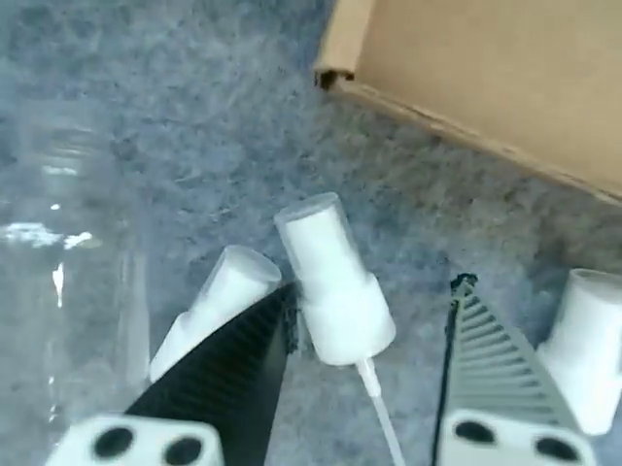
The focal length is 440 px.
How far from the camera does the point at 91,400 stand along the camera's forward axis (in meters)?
0.14

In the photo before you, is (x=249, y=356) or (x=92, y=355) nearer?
(x=249, y=356)

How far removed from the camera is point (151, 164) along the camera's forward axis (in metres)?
0.12

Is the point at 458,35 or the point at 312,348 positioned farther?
the point at 312,348

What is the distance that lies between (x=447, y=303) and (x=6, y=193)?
0.420 ft

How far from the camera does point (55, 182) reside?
0.12m

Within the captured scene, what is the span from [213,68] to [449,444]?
0.323 ft

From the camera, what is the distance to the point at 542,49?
4.31 inches

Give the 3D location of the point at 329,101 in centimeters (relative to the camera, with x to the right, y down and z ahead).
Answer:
(0.5, -3.4, 11.4)

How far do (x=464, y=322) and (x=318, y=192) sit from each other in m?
0.05

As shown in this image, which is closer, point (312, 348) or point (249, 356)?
point (249, 356)

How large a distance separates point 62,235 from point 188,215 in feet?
0.12

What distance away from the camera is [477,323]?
0.10 m

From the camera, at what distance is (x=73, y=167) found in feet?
0.39

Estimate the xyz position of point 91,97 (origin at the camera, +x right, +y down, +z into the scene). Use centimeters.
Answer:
(-5.7, -3.5, 11.4)

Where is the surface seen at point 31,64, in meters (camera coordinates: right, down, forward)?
(-0.071, -0.043, 0.112)

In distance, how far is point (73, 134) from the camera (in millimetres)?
116

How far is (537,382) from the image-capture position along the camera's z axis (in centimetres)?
8.8

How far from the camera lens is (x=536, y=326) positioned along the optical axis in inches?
5.17

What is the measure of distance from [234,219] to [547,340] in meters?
0.10

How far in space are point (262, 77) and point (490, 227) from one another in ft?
0.24
